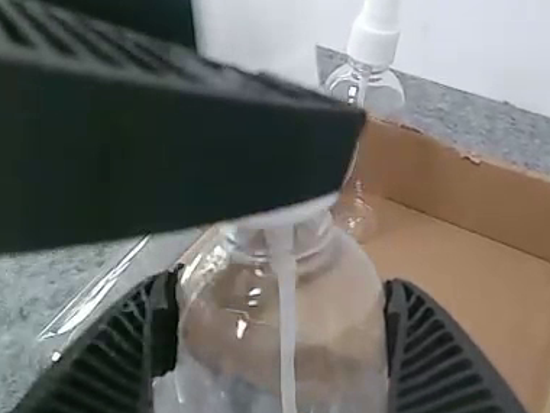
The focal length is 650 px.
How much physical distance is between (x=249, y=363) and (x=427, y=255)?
0.836 feet

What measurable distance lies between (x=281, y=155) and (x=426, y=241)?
301mm

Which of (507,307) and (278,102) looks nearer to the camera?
(278,102)

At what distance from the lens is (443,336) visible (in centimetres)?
11.1

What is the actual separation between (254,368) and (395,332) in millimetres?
27

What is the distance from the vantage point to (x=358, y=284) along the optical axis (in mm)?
122

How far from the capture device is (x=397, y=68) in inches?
20.77

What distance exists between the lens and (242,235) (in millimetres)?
114

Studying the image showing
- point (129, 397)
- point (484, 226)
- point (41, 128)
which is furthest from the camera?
point (484, 226)

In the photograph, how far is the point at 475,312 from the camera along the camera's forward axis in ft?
1.086

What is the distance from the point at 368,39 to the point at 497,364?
16.3cm

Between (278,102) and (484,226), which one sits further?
(484,226)

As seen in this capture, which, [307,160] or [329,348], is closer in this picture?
[307,160]

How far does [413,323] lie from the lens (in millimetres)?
117

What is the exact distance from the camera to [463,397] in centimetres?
9.5

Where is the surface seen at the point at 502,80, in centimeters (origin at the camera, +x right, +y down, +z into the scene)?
(17.5, -9.6, 48.8)

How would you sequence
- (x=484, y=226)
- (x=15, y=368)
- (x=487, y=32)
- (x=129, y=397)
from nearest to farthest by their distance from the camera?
(x=129, y=397) < (x=15, y=368) < (x=484, y=226) < (x=487, y=32)

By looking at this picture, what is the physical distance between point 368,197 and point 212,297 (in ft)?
0.924

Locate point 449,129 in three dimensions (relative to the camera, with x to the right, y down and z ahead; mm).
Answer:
(126, -55, 463)

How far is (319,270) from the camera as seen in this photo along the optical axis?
0.118 meters

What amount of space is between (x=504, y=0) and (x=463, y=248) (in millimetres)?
202

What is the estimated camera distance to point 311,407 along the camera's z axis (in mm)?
123

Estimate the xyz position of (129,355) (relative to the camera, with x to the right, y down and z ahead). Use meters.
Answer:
(-0.023, 0.024, 0.108)
